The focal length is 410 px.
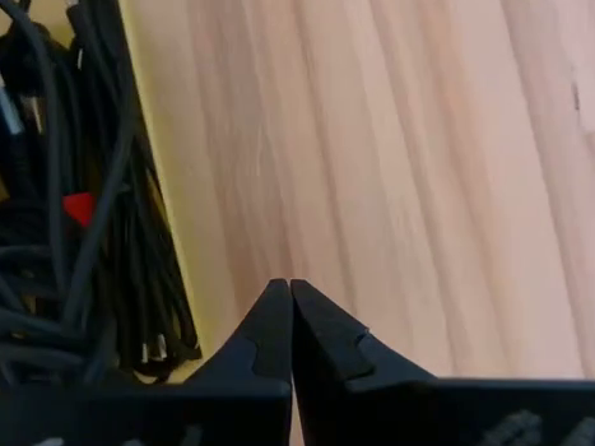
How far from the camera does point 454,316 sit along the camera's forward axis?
0.629 ft

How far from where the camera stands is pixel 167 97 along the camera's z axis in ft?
0.60

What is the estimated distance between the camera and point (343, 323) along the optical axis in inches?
3.17

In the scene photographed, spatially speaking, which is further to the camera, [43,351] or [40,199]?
[40,199]

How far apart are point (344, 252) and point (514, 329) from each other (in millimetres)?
82

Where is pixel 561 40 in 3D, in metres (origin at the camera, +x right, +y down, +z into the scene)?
(0.118, -0.082, 0.201)

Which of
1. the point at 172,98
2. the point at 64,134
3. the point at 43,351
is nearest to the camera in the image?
the point at 43,351

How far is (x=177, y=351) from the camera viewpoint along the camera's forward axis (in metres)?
0.16

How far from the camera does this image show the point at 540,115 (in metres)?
0.20

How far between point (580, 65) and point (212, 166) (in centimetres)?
17.1

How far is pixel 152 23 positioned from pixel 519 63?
16.7cm

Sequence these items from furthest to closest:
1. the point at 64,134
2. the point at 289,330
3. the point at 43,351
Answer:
the point at 64,134
the point at 43,351
the point at 289,330

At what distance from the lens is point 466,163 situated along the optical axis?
0.638 ft

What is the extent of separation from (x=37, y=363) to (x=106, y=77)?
100 millimetres

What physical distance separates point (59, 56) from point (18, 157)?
41 millimetres

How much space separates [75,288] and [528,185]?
0.19 metres

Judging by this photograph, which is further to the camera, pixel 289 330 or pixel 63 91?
pixel 63 91

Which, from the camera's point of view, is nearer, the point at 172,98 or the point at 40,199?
the point at 40,199

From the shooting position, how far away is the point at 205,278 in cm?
18.2

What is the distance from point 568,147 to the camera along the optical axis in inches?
7.84

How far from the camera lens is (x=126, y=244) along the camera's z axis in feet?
0.51

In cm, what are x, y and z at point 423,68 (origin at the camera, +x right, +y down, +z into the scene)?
(5.6, -7.0, 19.4)

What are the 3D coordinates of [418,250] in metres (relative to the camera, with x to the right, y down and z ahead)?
(0.053, 0.012, 0.191)
